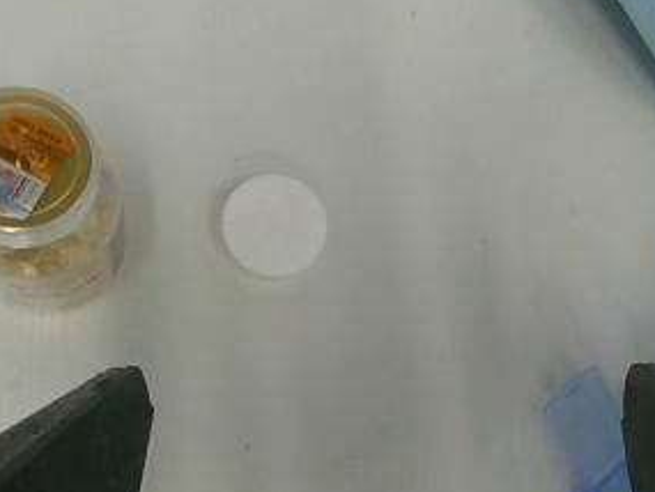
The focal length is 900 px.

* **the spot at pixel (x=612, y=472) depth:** 32 cm
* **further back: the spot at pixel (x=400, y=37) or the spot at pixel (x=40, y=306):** the spot at pixel (x=400, y=37)
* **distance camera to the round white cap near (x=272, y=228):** 34 cm
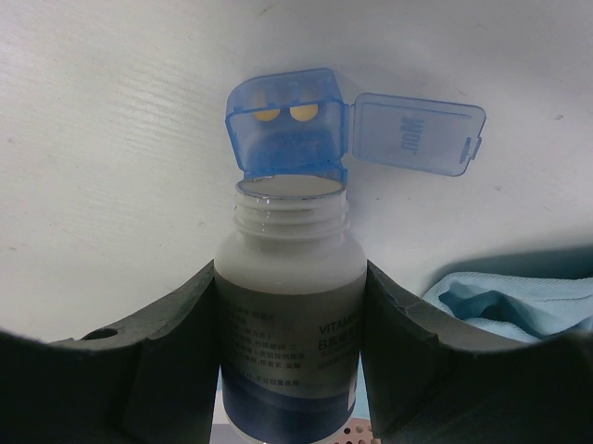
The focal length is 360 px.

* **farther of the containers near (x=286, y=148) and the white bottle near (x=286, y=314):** the containers
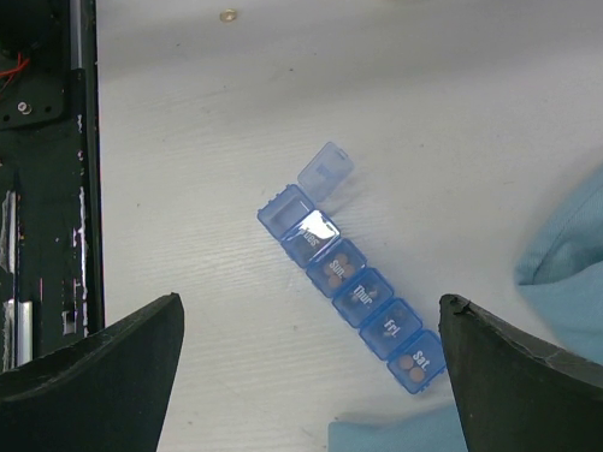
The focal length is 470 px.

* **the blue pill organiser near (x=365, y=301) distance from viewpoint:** 32 cm
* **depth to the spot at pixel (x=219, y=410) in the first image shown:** 32 cm
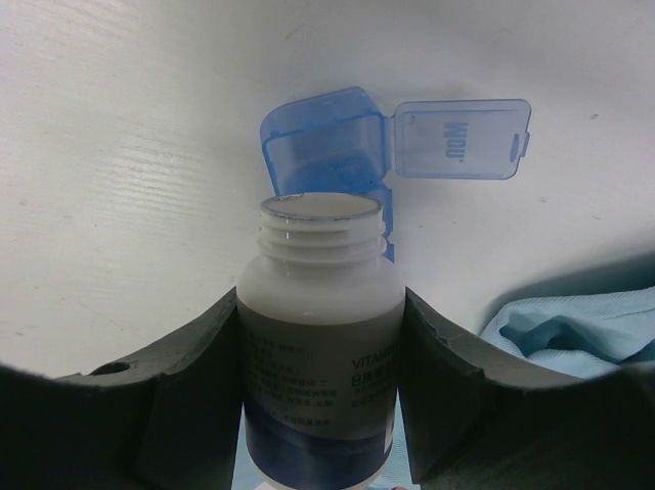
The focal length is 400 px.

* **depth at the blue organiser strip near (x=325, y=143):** 12 cm
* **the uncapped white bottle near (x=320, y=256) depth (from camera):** 10 cm
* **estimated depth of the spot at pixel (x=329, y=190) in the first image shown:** 35 cm
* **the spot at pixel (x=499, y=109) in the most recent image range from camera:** 11 cm
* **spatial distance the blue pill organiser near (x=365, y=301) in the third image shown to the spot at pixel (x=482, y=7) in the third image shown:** 26 cm
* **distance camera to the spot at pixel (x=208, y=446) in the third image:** 33 cm
